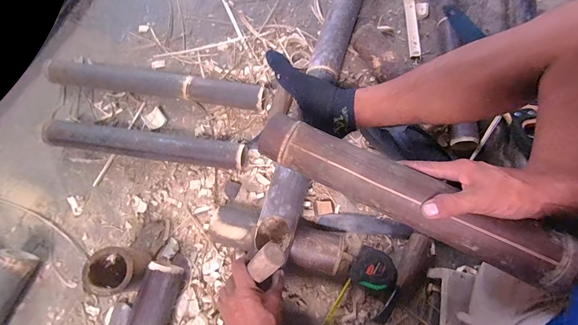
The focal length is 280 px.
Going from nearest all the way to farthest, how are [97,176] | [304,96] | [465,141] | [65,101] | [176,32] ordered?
[304,96], [465,141], [97,176], [65,101], [176,32]

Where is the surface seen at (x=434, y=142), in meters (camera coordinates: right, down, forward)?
(0.328, -0.046, 0.632)

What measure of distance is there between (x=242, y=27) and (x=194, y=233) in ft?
1.995

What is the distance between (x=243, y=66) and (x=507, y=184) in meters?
0.686

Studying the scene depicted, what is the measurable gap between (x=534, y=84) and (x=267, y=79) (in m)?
0.550

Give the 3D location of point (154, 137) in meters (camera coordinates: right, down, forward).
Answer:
(-0.318, -0.059, 0.663)

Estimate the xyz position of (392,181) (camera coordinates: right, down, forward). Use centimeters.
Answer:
(12.6, 2.4, 34.2)

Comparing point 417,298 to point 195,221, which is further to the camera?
point 195,221

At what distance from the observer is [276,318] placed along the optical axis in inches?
16.81

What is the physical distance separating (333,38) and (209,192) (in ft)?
1.613

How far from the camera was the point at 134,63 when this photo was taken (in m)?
0.817

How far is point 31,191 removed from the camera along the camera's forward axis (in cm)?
68.9

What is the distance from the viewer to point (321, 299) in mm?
574

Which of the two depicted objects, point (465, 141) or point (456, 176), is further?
point (465, 141)

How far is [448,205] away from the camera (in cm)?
30.8

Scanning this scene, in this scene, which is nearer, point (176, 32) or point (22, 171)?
point (22, 171)

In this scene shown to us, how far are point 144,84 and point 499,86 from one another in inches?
30.52

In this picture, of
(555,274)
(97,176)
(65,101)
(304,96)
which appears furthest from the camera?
(65,101)

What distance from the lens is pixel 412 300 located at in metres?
0.562

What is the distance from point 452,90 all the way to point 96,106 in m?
0.852

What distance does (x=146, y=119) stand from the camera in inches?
29.06

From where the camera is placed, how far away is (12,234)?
64.8 cm

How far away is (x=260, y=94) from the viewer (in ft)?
2.285
